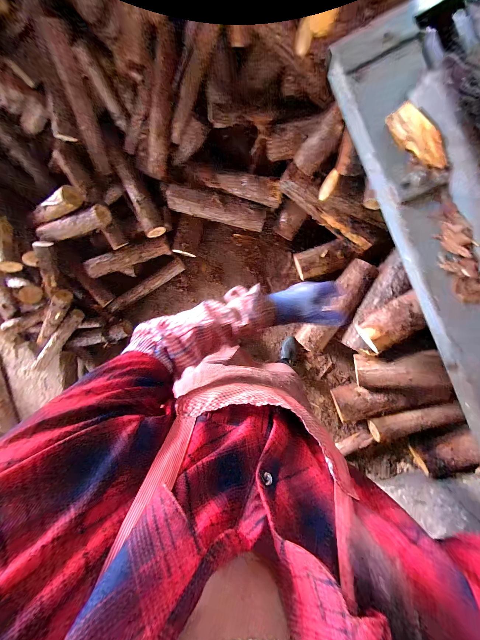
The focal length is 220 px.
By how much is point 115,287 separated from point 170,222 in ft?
1.86

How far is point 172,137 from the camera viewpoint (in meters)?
1.10

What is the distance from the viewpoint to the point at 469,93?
0.39m

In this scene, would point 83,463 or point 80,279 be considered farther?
point 80,279

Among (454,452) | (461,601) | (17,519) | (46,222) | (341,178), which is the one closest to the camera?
(17,519)

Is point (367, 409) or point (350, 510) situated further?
point (367, 409)

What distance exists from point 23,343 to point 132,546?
255.6 cm

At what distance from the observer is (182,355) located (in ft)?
1.11

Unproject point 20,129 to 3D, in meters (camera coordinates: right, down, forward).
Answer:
(-1.095, -0.948, 1.122)

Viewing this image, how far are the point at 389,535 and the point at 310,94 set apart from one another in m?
1.28

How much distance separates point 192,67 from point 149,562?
4.678 ft

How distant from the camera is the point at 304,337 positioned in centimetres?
120.3

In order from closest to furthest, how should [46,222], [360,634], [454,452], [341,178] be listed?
[360,634] → [341,178] → [454,452] → [46,222]

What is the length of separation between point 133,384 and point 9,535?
0.13 meters

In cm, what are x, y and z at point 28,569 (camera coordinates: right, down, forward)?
(-10.8, 12.7, 11.5)

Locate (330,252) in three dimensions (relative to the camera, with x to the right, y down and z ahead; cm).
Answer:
(46.2, -34.4, 114.3)

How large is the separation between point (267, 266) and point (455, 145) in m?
1.02

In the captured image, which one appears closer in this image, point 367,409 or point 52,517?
point 52,517

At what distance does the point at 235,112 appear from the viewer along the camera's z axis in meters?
1.03

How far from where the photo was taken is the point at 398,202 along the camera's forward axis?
41.7 centimetres

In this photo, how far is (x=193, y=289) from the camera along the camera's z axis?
1503mm

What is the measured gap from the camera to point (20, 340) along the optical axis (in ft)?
6.14

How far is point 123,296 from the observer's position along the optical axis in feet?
4.84
